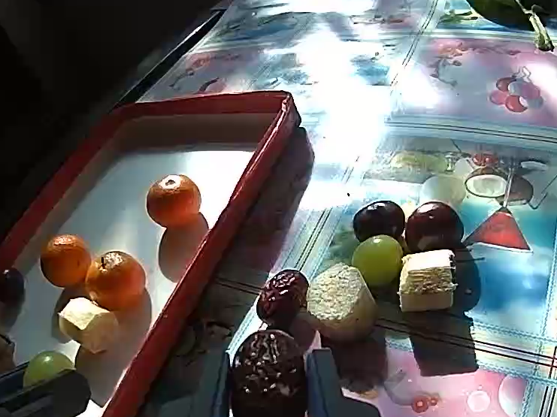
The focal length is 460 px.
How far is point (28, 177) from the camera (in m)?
0.456
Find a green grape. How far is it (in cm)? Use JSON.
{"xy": [376, 257], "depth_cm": 21.3}
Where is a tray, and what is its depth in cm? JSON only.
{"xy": [225, 141], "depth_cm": 35.3}
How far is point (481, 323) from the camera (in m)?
0.191
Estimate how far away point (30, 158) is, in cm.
132.1
